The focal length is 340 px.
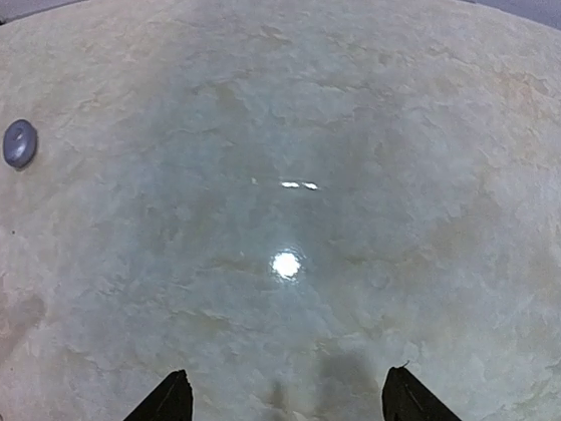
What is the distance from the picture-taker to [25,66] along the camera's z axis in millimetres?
397

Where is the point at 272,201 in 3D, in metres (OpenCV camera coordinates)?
(-0.007, -0.007, 0.296)

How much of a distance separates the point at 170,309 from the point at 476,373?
0.27 m

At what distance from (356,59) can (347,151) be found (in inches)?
4.52

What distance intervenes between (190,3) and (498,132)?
16.06 inches

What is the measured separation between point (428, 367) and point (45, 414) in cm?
36.9

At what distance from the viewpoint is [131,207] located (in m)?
0.31

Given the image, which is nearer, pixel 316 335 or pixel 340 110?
pixel 316 335

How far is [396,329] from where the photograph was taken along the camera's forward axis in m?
0.25

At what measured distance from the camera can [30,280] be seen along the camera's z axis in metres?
0.29

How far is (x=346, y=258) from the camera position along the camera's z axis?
27.6 cm

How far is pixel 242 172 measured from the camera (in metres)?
0.31

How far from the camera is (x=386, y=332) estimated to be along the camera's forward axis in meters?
0.26

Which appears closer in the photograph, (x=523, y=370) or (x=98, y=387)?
(x=523, y=370)

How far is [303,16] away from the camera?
36.3cm

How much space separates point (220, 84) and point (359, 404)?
32.9 cm

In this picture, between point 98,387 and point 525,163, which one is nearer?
point 98,387

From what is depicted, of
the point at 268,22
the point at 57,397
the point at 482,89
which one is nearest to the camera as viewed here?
the point at 57,397

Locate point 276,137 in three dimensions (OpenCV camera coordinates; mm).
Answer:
(-4, -68, 314)

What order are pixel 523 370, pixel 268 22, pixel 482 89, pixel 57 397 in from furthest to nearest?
pixel 268 22, pixel 482 89, pixel 57 397, pixel 523 370

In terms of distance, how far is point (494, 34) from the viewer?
0.34m

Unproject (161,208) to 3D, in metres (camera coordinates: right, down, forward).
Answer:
(-0.110, -0.001, 0.302)

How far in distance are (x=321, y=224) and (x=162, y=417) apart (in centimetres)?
22.9
